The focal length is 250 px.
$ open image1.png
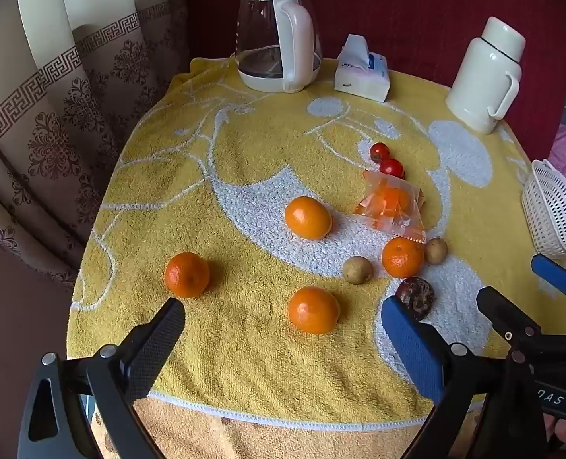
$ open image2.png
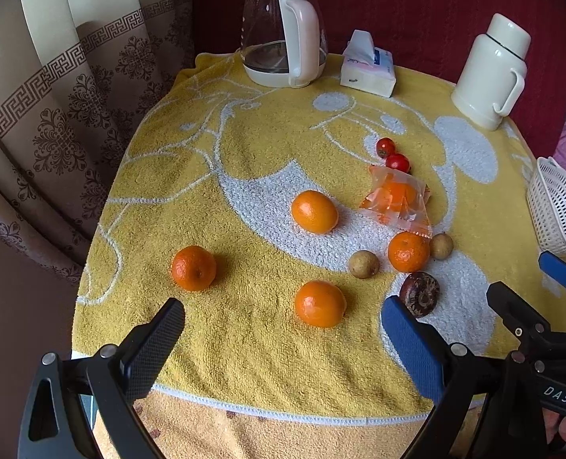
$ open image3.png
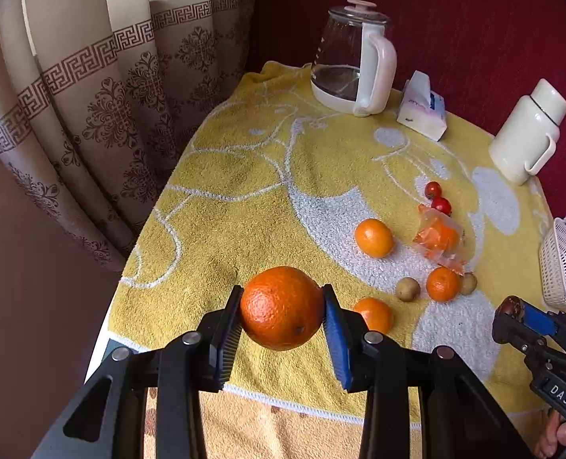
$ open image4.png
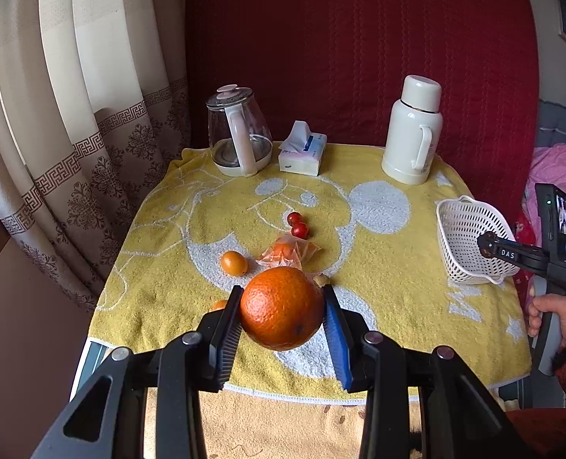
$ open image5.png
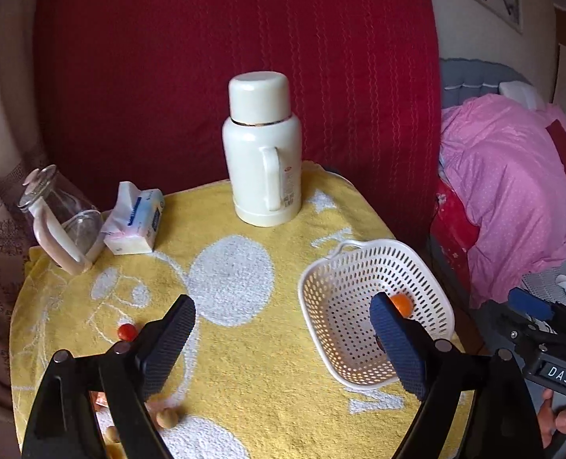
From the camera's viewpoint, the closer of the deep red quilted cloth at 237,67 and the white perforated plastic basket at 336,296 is the white perforated plastic basket.
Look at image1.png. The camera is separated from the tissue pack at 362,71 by 323 mm.
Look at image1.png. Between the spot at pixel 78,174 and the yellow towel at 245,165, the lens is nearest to the yellow towel at 245,165.
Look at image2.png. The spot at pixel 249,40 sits 311 mm from the camera.
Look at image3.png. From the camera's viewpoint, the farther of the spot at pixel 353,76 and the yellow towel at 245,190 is the spot at pixel 353,76.
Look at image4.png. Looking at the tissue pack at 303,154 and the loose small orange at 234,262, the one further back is the tissue pack.
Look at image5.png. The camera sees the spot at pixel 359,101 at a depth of 807 mm.
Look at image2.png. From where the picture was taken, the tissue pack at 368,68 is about 317 mm away.
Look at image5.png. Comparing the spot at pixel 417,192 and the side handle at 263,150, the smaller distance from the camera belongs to the side handle at 263,150.
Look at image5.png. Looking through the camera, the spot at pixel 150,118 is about 704 mm away.
